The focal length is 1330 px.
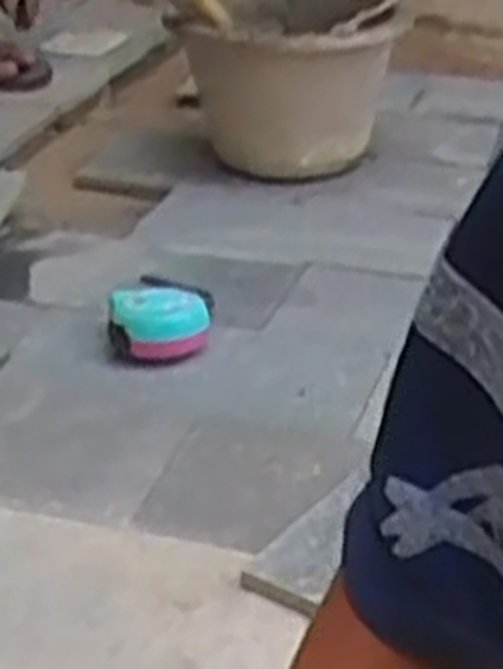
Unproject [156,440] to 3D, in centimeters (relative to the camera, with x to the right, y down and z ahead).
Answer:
(-6.8, 7.5, 94.7)

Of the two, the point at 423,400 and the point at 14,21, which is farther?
the point at 14,21

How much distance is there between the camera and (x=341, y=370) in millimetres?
1062

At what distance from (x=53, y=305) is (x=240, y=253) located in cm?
18.6

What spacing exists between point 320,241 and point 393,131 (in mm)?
308

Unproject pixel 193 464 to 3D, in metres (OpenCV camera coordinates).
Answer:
(-0.040, 0.090, 0.922)

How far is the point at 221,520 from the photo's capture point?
0.866 meters

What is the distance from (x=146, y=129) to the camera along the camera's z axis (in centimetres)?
161.8

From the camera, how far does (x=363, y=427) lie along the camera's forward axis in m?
0.985

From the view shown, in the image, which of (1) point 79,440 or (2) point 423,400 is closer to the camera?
(2) point 423,400

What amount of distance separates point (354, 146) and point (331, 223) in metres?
0.148

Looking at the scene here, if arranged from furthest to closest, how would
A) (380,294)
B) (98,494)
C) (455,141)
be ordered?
(455,141), (380,294), (98,494)

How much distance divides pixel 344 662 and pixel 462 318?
0.114 m

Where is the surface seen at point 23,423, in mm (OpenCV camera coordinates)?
(-164, 65, 969)

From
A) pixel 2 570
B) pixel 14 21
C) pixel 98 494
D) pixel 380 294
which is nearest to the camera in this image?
pixel 2 570

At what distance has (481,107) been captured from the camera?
1.645m

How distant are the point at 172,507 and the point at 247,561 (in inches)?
3.19

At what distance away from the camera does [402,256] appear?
125.0cm

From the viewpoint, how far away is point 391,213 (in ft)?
4.431

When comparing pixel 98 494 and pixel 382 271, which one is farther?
pixel 382 271

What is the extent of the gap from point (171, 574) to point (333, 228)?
567 millimetres

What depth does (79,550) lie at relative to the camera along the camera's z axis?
0.833 m

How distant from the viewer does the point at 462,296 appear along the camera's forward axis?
36.6 cm
